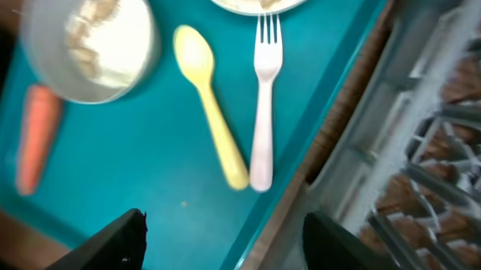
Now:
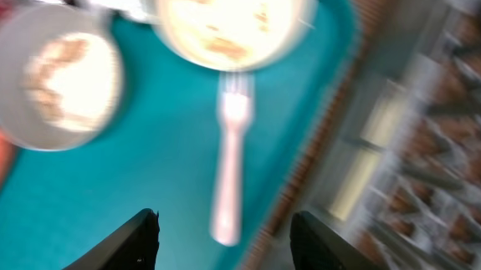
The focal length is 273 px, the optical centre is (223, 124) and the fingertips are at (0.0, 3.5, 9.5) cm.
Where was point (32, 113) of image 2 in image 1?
[74, 71]
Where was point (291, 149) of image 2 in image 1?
[325, 98]
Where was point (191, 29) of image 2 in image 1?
out of view
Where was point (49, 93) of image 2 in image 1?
[89, 51]
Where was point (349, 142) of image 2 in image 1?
[388, 87]
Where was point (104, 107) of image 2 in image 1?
[139, 62]
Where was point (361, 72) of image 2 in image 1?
[400, 7]
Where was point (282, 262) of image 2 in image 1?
[315, 205]
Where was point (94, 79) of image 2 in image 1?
[128, 35]
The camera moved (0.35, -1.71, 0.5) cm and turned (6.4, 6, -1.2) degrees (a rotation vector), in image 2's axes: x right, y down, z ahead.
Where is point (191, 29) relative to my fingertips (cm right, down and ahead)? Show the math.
Same point in image 1: out of view, so can't triangulate
Depth by eye ≈ 23.2 cm
Right of the camera = (x - centre x) · depth / focal length = (191 - 223) · 23.2 / 273 = -2.7 cm
Down from the camera = (y - centre y) · depth / focal length = (29 - 124) · 23.2 / 273 = -8.1 cm
Offset = (right, down, depth) - fingertips = (-2.7, -8.1, 23.2) - (0.0, 3.5, 9.5) = (-2.7, -11.6, 13.7) cm
Between the fingers? no
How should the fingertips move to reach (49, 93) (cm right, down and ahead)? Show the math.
Same point in image 1: (89, 51)
Lens distortion: small
With the camera's turn undone = (89, 51) rotated by (-6.4, -6, 1.2) degrees = (57, 76)
Parallax in y = 76 - 93 = -17 px
Pixels from centre = 76 - 124 = -48 px
Depth = (focal length · move down - pixels from centre · move ahead) / parallax = (273 · (-1.71) - (-48) · 0.5) / (-17) = (-466.83 - (-24)) / (-17) = -442.83 / (-17) = 26.0 cm
Right of the camera ≈ -16.7 cm
Down from the camera ≈ -3.1 cm
Offset = (right, down, depth) - fingertips = (-16.7, -3.1, 26.0) - (0.0, 3.5, 9.5) = (-16.7, -6.6, 16.5) cm
Between the fingers? no
